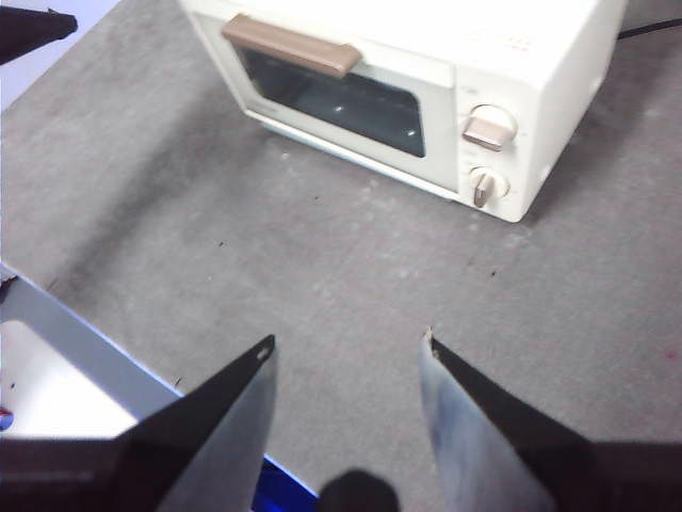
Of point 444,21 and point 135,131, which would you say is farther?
point 135,131

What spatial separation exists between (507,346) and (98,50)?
2.526 ft

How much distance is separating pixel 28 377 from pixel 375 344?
14.73 inches

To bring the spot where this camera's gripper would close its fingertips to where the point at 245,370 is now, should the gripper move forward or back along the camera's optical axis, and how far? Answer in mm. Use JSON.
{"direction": "back", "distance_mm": 29}

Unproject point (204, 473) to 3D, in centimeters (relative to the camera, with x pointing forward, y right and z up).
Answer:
(7.9, -2.4, -3.6)

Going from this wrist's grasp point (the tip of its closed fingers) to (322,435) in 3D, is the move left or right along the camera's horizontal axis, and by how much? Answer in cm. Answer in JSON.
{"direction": "left", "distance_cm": 2.4}

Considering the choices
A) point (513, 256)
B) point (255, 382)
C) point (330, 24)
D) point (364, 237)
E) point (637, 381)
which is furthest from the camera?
point (364, 237)

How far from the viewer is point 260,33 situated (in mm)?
412

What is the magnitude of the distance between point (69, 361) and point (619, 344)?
21.48 inches

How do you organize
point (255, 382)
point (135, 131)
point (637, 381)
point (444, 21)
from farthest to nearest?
point (135, 131) → point (637, 381) → point (444, 21) → point (255, 382)

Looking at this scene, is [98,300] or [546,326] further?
[98,300]

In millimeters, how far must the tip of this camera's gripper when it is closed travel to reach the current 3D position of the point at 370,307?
347

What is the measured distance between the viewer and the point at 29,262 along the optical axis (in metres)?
0.596

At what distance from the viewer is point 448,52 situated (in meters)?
0.333

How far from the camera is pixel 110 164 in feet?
2.134

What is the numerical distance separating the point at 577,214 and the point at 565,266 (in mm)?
59

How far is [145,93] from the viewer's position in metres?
0.707

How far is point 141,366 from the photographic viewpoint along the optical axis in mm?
499

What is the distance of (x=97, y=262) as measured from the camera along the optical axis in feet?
1.885

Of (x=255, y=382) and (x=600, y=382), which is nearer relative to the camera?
(x=255, y=382)

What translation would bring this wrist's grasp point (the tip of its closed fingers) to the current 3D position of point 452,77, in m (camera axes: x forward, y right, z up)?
(0.212, 0.074, 0.153)

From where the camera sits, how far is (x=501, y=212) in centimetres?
45.9

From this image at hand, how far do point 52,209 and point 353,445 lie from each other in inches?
19.59

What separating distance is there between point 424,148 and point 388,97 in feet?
0.195

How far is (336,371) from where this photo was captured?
0.455 meters

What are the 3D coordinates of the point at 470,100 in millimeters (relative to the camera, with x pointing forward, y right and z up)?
(354, 89, 113)

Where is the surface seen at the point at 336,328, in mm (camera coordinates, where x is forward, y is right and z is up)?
(476, -13, -73)
